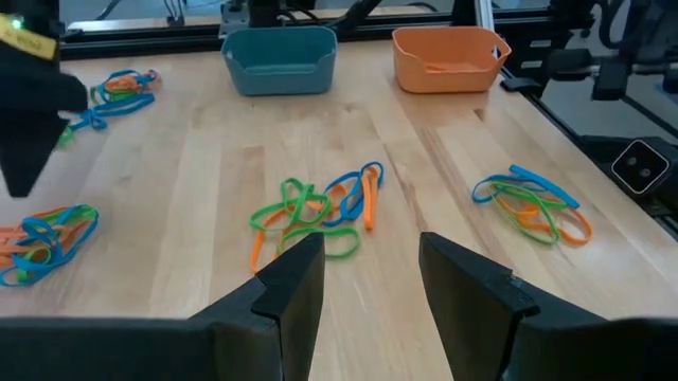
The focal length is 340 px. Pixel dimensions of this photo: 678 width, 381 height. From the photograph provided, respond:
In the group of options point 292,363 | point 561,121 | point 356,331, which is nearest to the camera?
point 292,363

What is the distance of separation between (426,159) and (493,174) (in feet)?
0.242

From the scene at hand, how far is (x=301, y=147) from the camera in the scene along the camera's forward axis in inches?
15.89

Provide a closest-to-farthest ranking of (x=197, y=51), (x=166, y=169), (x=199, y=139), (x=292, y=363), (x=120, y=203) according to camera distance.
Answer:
(x=292, y=363) → (x=120, y=203) → (x=166, y=169) → (x=199, y=139) → (x=197, y=51)

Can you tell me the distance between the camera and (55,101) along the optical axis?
0.232 metres

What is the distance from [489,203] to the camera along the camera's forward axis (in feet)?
1.127

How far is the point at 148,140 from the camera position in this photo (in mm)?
410

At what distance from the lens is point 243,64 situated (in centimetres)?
51.7

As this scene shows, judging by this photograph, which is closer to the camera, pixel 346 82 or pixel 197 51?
pixel 346 82

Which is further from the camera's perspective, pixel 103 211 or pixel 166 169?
pixel 166 169

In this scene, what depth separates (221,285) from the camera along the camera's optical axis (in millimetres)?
278

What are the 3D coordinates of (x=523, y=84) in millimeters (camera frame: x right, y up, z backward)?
(268, 162, -502)

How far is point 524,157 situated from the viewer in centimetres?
39.7

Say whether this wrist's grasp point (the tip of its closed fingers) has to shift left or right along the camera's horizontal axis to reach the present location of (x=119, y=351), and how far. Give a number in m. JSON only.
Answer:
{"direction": "left", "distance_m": 0.033}

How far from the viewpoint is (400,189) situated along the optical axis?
357mm

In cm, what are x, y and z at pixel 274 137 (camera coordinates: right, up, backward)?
(-8.1, 6.9, -41.8)

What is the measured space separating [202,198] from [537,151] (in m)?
0.380

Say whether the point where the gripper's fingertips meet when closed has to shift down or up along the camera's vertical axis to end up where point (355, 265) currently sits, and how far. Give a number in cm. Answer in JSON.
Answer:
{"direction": "down", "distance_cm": 4.2}

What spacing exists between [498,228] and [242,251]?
0.777ft

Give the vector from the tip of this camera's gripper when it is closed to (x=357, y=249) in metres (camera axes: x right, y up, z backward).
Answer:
(0.004, -0.030, -0.195)

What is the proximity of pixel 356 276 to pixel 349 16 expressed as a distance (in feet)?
1.611

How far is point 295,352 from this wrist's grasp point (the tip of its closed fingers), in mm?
47

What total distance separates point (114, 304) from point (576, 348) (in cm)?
30.9

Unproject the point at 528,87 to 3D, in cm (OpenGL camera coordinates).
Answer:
(27.4, 15.7, -50.1)

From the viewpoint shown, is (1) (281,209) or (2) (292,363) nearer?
(2) (292,363)

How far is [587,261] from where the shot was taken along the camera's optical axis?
0.297 m

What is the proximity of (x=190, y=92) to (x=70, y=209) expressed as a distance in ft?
0.789
